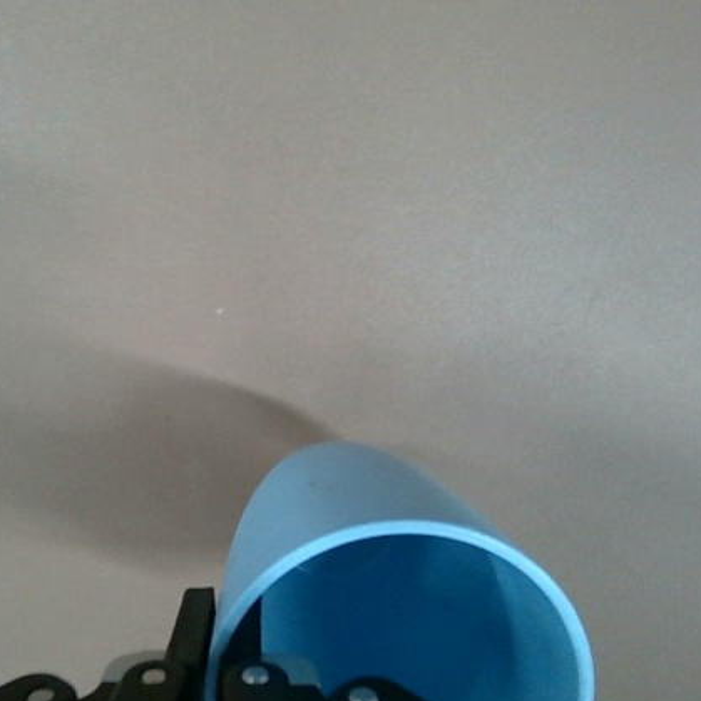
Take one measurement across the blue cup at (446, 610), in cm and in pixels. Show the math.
Real span ~ 6.8 cm
Edges: (219, 602), (577, 616)
Span in the image = sqrt((577 - 219)**2 + (616 - 602)**2) = 358 px
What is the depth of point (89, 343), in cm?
22.5
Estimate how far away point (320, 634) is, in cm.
20.0
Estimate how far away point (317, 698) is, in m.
0.12
